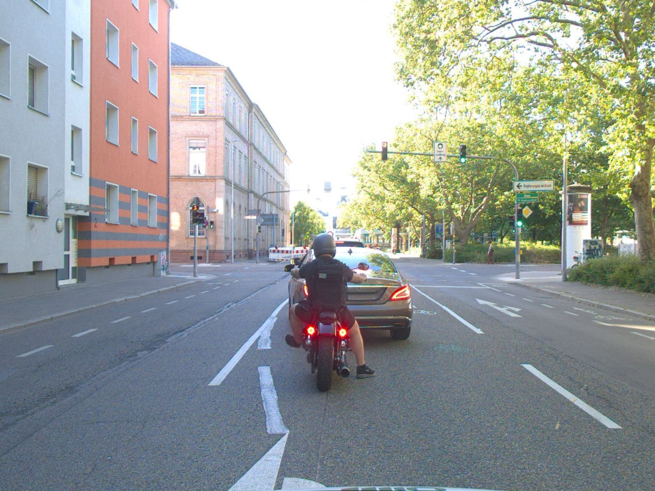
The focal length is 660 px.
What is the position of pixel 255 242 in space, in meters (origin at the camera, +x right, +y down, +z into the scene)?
(-6.81, -0.31, 63.05)

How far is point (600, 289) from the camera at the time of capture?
2105 cm

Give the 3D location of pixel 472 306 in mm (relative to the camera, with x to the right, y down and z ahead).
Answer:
(3635, 1455, 16440)

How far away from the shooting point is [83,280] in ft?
73.1

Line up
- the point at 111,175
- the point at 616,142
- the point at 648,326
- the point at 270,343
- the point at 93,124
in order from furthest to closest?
the point at 111,175
the point at 93,124
the point at 616,142
the point at 648,326
the point at 270,343

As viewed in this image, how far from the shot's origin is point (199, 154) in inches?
1925

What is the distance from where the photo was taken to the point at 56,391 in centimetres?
730

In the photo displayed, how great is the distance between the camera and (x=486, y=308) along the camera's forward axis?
627 inches

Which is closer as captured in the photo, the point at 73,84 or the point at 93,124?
the point at 73,84

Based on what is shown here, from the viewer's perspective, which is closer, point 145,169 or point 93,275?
point 93,275

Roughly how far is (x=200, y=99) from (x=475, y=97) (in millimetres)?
27790

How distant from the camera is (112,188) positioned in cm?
2484

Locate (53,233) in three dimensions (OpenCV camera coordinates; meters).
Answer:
(-7.83, -0.32, 19.34)

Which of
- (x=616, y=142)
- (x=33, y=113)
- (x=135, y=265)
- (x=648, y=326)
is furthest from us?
(x=135, y=265)

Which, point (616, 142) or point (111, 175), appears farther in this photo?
point (111, 175)

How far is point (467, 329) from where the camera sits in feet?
39.3

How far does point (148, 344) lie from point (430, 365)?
464cm

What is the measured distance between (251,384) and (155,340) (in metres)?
4.17

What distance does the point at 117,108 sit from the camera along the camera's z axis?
24.6 metres

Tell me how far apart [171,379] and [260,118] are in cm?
5948

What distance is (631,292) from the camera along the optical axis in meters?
19.8

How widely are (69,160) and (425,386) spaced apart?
1658 cm

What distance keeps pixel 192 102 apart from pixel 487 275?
2670 centimetres
